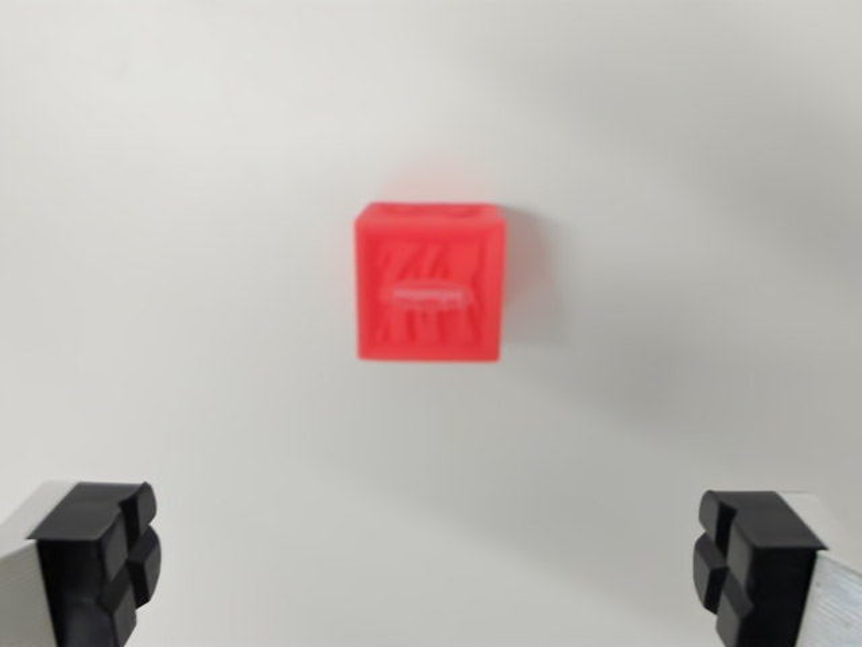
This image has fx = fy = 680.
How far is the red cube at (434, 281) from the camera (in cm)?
24.6
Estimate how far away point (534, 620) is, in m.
0.345
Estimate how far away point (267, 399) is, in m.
0.312
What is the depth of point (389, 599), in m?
0.341
